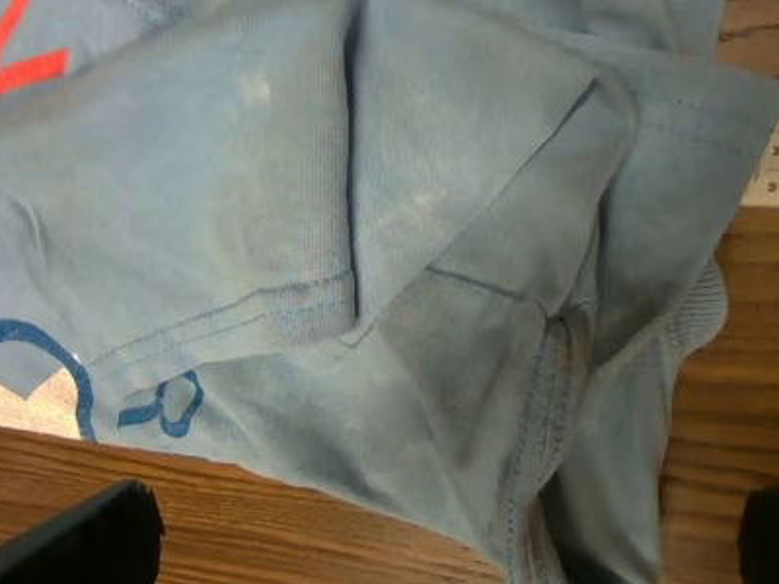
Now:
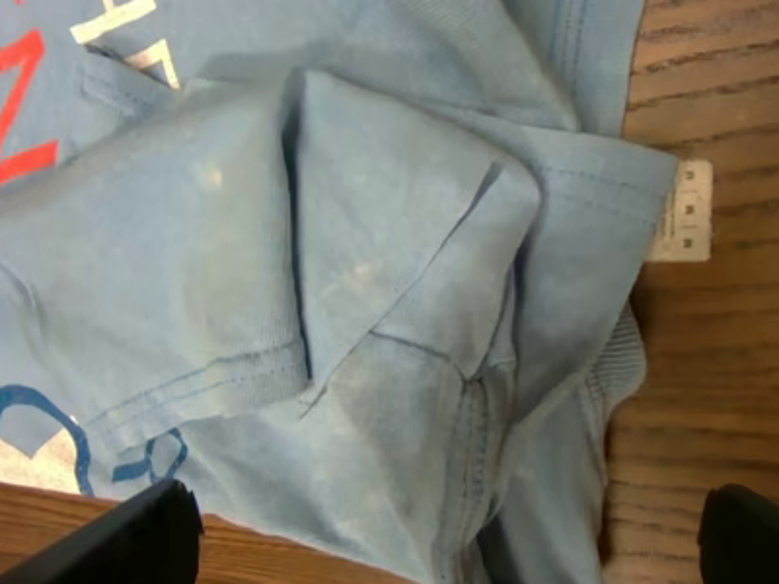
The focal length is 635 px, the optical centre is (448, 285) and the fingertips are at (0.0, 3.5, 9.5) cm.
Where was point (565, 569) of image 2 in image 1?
[622, 527]
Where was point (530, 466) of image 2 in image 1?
[596, 417]
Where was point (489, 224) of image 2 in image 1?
[575, 152]
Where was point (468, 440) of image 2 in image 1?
[550, 383]
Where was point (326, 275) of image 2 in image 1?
[381, 204]
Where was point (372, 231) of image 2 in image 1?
[436, 156]
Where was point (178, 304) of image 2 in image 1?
[207, 232]
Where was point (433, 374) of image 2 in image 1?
[500, 314]
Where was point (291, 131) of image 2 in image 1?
[351, 41]
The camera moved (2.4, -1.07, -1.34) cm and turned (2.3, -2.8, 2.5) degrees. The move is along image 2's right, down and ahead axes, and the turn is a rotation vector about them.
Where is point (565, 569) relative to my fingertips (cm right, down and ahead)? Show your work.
Match in image 1: (622, 527)
Lens distortion: small
Without the rotation = (622, 527) rotated by (-2.3, 2.8, -2.5) degrees = (670, 552)
Parallax in x = 670 - 565 = 105 px
Pixels from centre = 670 - 448 = 222 px
Depth = (focal length * move right - pixels from centre * move ahead) / parallax = (635 * 2.4 - 222 * (-1.34)) / 105 = (1524 - (-297.48)) / 105 = 1821.48 / 105 = 17.3 cm
Right of the camera = (x - centre x) * depth / focal length = (565 - 448) * 17.3 / 635 = 3.2 cm
Down from the camera = (y - centre y) * depth / focal length = (569 - 285) * 17.3 / 635 = 7.7 cm
From the fingertips = (right, down, depth) - fingertips = (3.2, 7.7, 17.3) - (0.0, 3.5, 9.5) = (3.2, 4.2, 7.8) cm
Between the fingers? no
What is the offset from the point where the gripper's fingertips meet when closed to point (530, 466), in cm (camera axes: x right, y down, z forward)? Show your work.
Match in image 1: (596, 417)
Lens distortion: small
Without the rotation = (596, 417) rotated by (-2.3, 2.8, -2.5) degrees = (637, 438)
Parallax in x = 637 - 530 = 107 px
Pixels from centre = 637 - 448 = 189 px
Depth = (focal length * move right - pixels from centre * move ahead) / parallax = (635 * 2.4 - 189 * (-1.34)) / 107 = (1524 - (-253.26)) / 107 = 1777.26 / 107 = 16.6 cm
Right of the camera = (x - centre x) * depth / focal length = (530 - 448) * 16.6 / 635 = 2.1 cm
Down from the camera = (y - centre y) * depth / focal length = (466 - 285) * 16.6 / 635 = 4.7 cm
From the fingertips = (right, down, depth) - fingertips = (2.1, 4.7, 16.6) - (0.0, 3.5, 9.5) = (2.1, 1.2, 7.1) cm
Between the fingers? no
